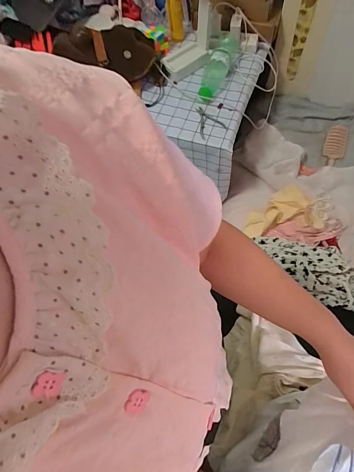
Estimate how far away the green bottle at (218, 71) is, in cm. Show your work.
Opposite edges: (233, 37), (201, 99)
True size ~ 19.7 cm
Size in pixels = sqrt((233 - 201)**2 + (99 - 37)**2) = 70 px
Focal length ~ 320 px
Distance = focal length * true size / size in pixels = 320 * 19.7 / 70 = 90.1 cm
